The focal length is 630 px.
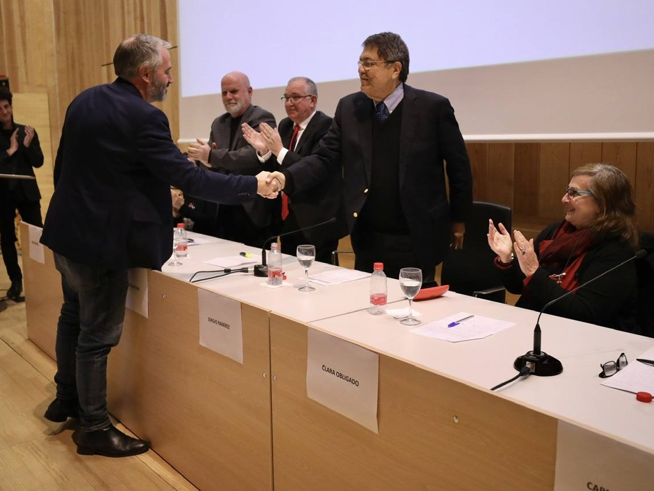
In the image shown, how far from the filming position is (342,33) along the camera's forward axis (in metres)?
3.94

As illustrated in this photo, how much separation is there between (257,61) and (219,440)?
330 centimetres

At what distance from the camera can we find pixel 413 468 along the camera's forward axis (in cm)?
142

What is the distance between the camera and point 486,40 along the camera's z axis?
325 centimetres

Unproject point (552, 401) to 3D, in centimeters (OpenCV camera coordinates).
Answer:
(45, 31, 126)

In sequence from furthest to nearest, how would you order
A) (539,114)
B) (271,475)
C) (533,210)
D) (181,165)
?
(533,210) > (539,114) > (181,165) > (271,475)

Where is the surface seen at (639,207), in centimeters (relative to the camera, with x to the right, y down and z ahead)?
(173, -21, 348)

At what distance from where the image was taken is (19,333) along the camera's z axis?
403 centimetres

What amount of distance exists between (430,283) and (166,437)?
1.18 metres

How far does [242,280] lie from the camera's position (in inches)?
91.1

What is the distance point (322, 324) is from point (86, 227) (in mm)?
1001

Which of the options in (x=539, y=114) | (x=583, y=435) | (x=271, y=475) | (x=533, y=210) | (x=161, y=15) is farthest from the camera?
(x=161, y=15)

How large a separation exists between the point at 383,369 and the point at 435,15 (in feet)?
8.26

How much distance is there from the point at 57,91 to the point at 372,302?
6.62 meters

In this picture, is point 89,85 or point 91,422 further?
point 89,85

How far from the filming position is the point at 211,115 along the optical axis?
5.41 m

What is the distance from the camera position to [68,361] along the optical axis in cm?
267

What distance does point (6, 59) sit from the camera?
7160 millimetres

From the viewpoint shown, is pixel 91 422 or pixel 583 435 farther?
pixel 91 422

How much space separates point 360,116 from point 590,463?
195 centimetres

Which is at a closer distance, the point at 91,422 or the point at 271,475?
the point at 271,475

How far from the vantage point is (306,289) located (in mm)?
2187

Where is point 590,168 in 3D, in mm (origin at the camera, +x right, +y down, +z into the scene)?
(892, -261, 2125)
